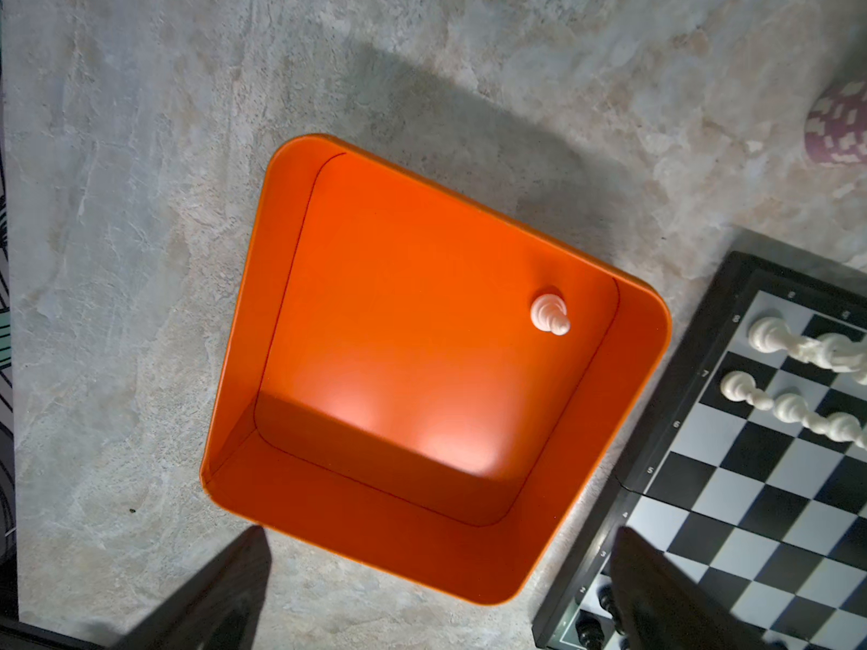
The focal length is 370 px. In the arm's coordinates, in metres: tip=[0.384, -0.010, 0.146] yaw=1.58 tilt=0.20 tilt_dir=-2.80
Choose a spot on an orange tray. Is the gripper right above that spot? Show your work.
Orange tray: pixel (415, 425)
Spot straight below the gripper: (449, 359)
Error right in the image ≈ -0.021 m
Error up in the image ≈ -0.043 m
Image right, in the arm's axes = (cos(yaw), sin(yaw)) = (cos(1.58), sin(1.58)) = (-0.009, 1.000)
Image up, in the arm's axes = (-sin(yaw), cos(yaw)) = (-1.000, -0.009)
Move = error right × image right + error up × image up = -0.021 × (-0.009, 1.000) + (-0.043) × (-1.000, -0.009) = (0.043, -0.021) m
Target = tip + move = (0.384, -0.010) + (0.043, -0.021) = (0.427, -0.031) m
Distance to move = √(0.043² + (-0.021)²) = 0.048 m
Lined up (within 0.02 m)? 0.048 ≥ 0.02, so no
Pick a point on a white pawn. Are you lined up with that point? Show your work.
White pawn: pixel (740, 389)
Spot straight below the gripper: (449, 359)
Error right in the image ≈ 0.158 m
Error up in the image ≈ -0.005 m
Image right, in the arm's axes = (cos(yaw), sin(yaw)) = (cos(1.58), sin(1.58)) = (-0.009, 1.000)
Image up, in the arm's axes = (-sin(yaw), cos(yaw)) = (-1.000, -0.009)
Move = error right × image right + error up × image up = 0.158 × (-0.009, 1.000) + (-0.005) × (-1.000, -0.009) = (0.004, 0.158) m
Target = tip + move = (0.384, -0.010) + (0.004, 0.158) = (0.388, 0.148) m
Distance to move = √(0.004² + 0.158²) = 0.158 m
Lined up (within 0.02 m)? 0.158 ≥ 0.02, so no
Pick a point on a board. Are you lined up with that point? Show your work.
Board: pixel (816, 533)
Spot straight below the gripper: (449, 359)
Error right in the image ≈ 0.233 m
Error up in the image ≈ -0.100 m
Image right, in the arm's axes = (cos(yaw), sin(yaw)) = (cos(1.58), sin(1.58)) = (-0.009, 1.000)
Image up, in the arm's axes = (-sin(yaw), cos(yaw)) = (-1.000, -0.009)
Move = error right × image right + error up × image up = 0.233 × (-0.009, 1.000) + (-0.100) × (-1.000, -0.009) = (0.098, 0.234) m
Target = tip + move = (0.384, -0.010) + (0.098, 0.234) = (0.482, 0.224) m
Distance to move = √(0.098² + 0.234²) = 0.254 m
Lined up (within 0.02 m)? 0.254 ≥ 0.02, so no
